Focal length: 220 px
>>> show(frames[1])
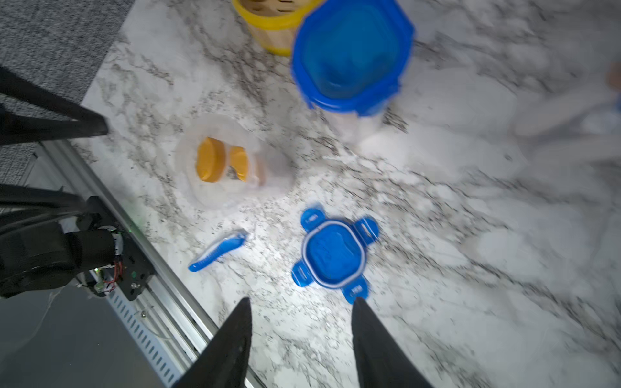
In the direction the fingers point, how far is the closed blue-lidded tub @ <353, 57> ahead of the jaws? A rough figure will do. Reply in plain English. Only counting the approach direction, the closed blue-lidded tub @ <353, 57> is forward of the fingertip plane by 127 millimetres.
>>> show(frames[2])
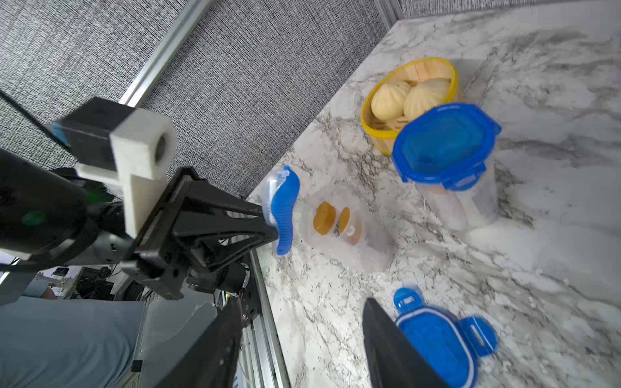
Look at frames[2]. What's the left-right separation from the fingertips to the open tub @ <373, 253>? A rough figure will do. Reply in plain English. The left/right gap between the gripper fingers and the open tub @ <373, 253> measures 94 millimetres to the right.
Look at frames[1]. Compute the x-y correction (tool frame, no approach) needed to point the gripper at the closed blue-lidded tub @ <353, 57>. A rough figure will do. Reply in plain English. In the wrist camera view, aligning the jaws with the closed blue-lidded tub @ <353, 57> takes a move of 37 millimetres to the right and 97 millimetres up.
